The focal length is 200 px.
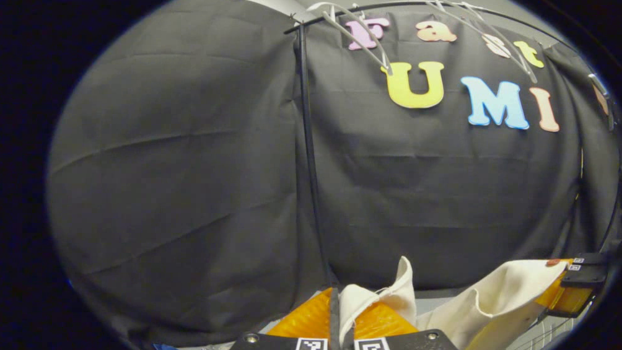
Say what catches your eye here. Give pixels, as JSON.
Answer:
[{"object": "cream garment", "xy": [488, 306]}, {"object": "black upright pole", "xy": [310, 151]}, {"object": "dark rail", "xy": [398, 4]}]

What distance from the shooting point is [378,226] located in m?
0.923

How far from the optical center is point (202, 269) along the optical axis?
0.643 metres

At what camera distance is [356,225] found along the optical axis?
3.177ft

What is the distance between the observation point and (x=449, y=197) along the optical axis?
0.759m

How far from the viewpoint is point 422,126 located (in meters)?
0.814

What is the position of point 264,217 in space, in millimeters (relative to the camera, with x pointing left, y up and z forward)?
(223, -221, 888)

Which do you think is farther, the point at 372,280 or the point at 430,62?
the point at 372,280

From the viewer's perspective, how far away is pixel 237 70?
0.784 metres

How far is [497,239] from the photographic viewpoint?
2.126ft

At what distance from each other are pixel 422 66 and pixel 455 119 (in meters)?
0.375

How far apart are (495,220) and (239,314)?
4.692 ft

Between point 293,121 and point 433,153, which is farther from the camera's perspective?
point 293,121

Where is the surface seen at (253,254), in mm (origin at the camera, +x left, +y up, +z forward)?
(276, -405, 821)

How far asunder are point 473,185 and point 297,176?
918 millimetres

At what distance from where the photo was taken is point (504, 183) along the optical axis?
609mm

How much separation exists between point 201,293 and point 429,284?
127.9 cm

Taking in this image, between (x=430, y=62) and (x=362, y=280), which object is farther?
(x=362, y=280)
